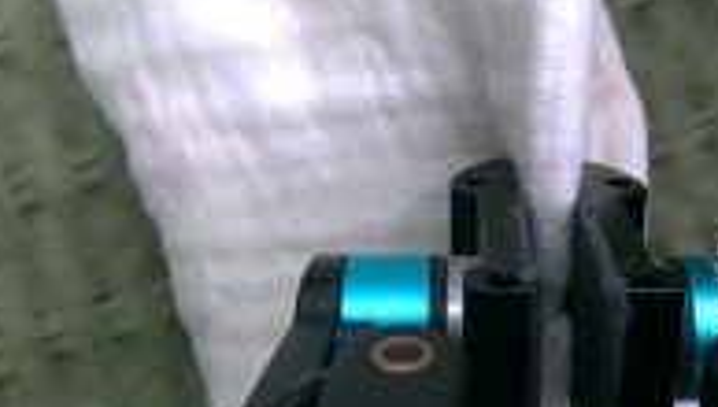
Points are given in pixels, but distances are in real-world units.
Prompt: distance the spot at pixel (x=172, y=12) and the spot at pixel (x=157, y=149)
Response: approximately 1.7 cm

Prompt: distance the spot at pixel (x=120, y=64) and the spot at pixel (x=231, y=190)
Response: approximately 2.1 cm

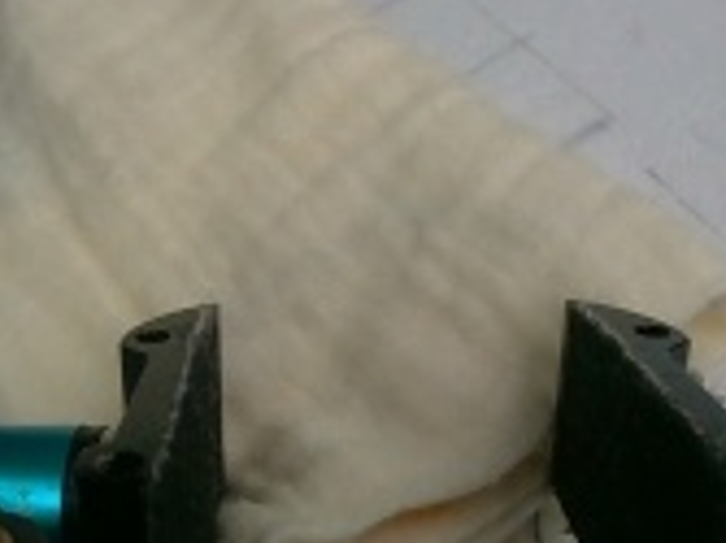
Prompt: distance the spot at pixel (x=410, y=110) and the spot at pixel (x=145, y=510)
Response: approximately 7.4 cm

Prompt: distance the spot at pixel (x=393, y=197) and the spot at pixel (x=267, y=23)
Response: approximately 3.8 cm

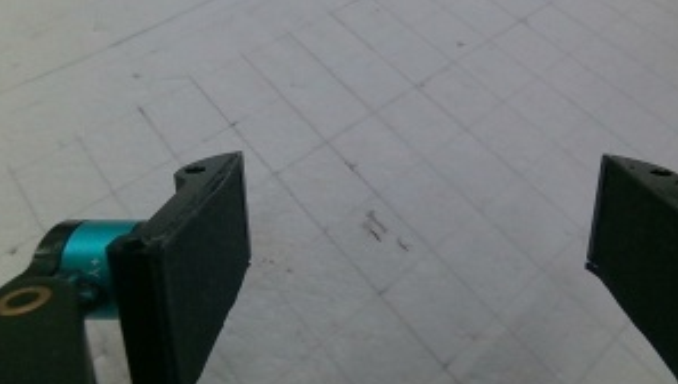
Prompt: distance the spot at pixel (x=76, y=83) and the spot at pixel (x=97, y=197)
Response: approximately 4.7 cm

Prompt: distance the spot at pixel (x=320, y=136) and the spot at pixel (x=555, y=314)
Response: approximately 8.6 cm

